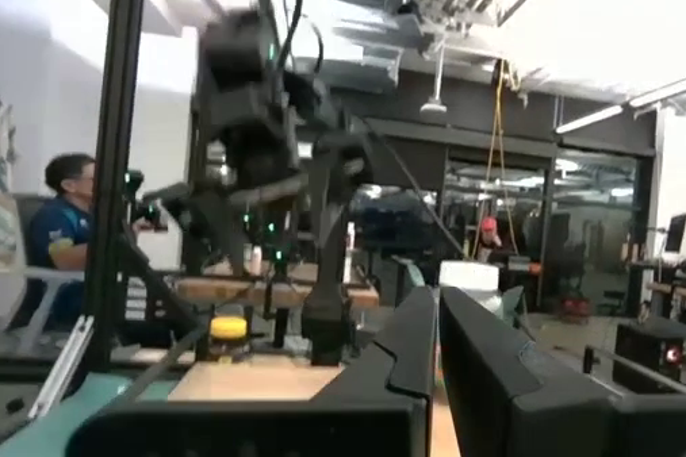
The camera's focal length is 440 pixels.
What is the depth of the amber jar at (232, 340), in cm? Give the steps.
Physical size: about 4.9 cm
Edge pixels: (210, 340), (246, 340)
Size in the image = 246 - 210 = 36 px
Distance from the camera = focal length * physical size / size in the image = 440 * 4.9 / 36 = 59.9 cm
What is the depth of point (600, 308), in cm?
448.0
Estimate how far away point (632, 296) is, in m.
4.53
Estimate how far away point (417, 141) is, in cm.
437.6
